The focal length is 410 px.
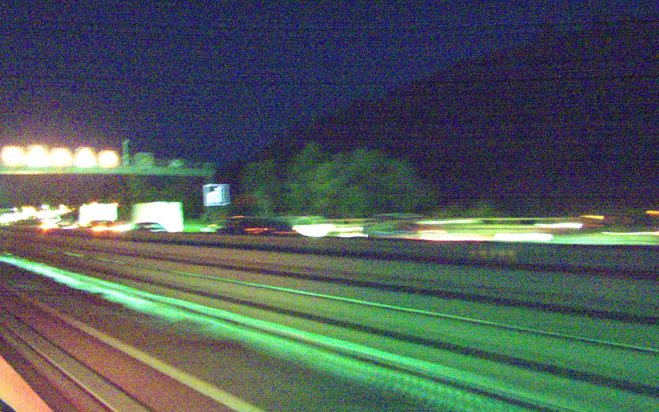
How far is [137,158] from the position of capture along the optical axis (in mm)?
43532

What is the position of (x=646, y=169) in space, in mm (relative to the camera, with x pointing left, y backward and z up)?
(-46455, -59542, 5198)

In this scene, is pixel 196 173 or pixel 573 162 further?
pixel 573 162

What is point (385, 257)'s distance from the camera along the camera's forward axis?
8.85 feet

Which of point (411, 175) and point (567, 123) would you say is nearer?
point (411, 175)

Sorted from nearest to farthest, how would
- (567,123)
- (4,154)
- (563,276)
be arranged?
(563,276)
(4,154)
(567,123)

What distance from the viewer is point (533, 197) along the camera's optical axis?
64.0 metres

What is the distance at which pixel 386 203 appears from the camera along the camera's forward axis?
122ft

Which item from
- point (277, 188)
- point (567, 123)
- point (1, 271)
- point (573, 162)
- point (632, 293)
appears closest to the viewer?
point (632, 293)

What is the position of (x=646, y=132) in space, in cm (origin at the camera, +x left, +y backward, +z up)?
(-4539, -5831, 1028)

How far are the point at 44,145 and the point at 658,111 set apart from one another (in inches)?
3028

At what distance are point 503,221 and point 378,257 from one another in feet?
100.0

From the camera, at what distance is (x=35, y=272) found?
31.8 ft

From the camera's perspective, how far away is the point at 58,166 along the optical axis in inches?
1549

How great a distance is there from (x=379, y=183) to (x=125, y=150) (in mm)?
26959

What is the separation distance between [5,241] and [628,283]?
1405cm

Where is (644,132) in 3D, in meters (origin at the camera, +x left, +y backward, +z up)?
(-50.09, -64.60, 11.34)

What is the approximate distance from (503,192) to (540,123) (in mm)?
14525

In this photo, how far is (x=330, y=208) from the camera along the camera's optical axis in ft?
126

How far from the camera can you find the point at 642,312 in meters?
1.82

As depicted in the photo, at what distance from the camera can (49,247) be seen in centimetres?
830

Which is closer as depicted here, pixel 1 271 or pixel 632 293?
pixel 632 293

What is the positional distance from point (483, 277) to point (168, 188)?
64.8 meters
